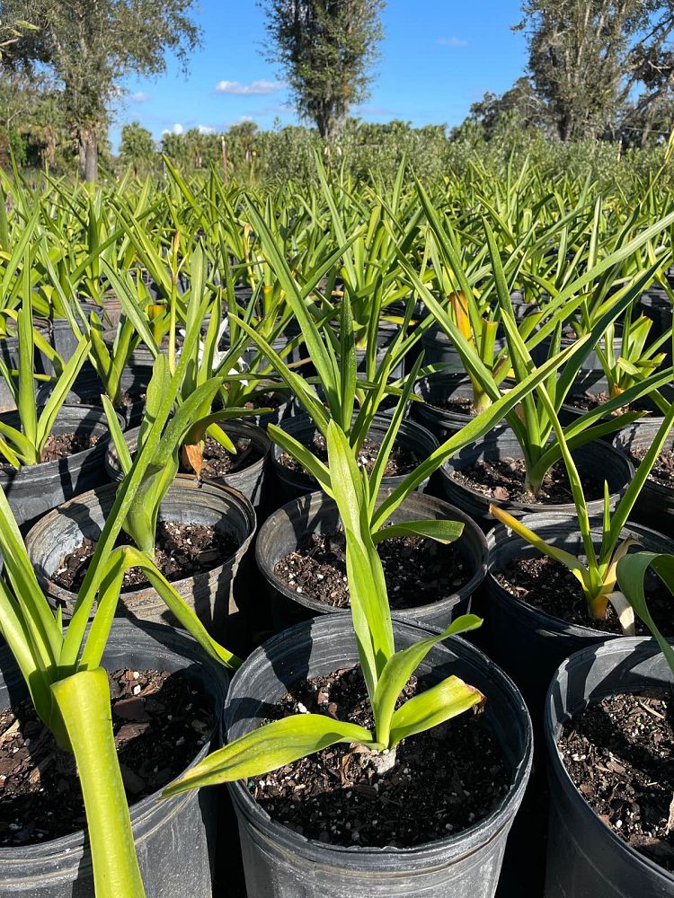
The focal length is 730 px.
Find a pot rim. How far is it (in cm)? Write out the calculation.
Pixel: (393, 855)
Edges: (226, 715), (522, 793)
Apparent span = sqrt((522 - 226)**2 + (793 - 715)**2) = 306 px
Actual span ~ 24.8 cm
Depth = focal length * actual span / apparent span = 730 * 24.8 / 306 = 59.2 cm
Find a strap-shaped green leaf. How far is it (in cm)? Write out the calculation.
Pixel: (359, 561)
Edges: (332, 421), (373, 693)
Apparent span = sqrt((373 - 332)**2 + (693 - 421)**2) = 275 px
Actual span ~ 24.7 cm
Depth = focal length * actual span / apparent span = 730 * 24.7 / 275 = 65.6 cm
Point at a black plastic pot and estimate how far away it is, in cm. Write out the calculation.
Pixel: (329, 522)
Edges: (255, 550), (485, 559)
Apparent span = sqrt((485 - 255)**2 + (559 - 550)**2) = 230 px
Actual span ~ 31.9 cm
Depth = focal length * actual span / apparent span = 730 * 31.9 / 230 = 101.2 cm
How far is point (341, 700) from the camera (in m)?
0.790
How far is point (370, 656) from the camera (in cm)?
64.6
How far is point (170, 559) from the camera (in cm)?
101.6
